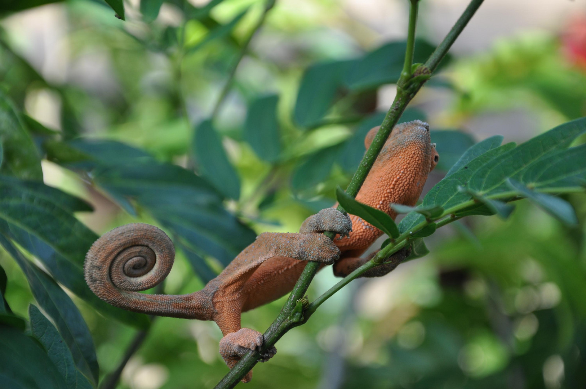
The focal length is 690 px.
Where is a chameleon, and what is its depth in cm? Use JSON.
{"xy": [265, 255], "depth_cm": 24.2}
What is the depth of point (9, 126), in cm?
27.2
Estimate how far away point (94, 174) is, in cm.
31.7
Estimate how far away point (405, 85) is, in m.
0.21
